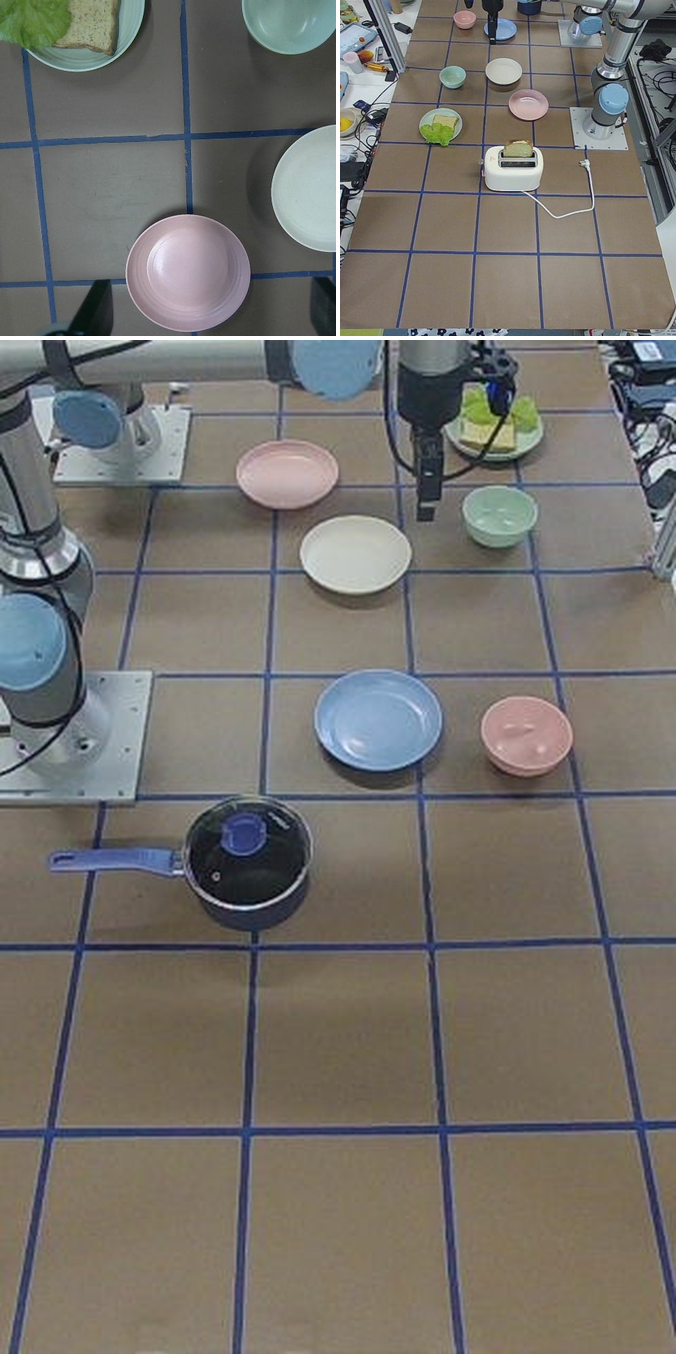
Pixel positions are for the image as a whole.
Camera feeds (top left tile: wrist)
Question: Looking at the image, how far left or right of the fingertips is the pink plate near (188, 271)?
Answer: Close to 0.5 centimetres to the left.

